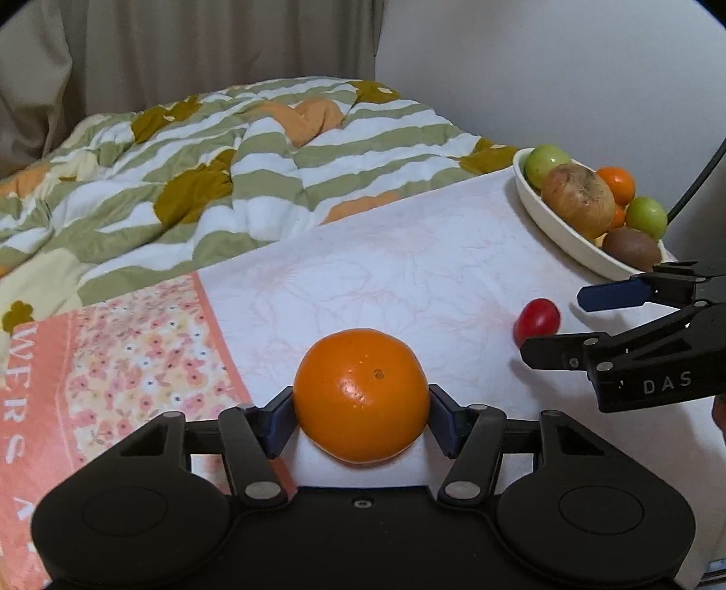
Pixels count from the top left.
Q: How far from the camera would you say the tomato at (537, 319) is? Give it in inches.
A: 7.3 in.
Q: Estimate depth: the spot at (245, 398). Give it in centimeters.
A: 16.2 cm.
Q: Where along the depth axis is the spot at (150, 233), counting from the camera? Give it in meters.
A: 0.460 m.
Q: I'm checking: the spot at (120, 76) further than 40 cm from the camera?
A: Yes.
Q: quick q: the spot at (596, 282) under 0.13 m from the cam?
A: No.
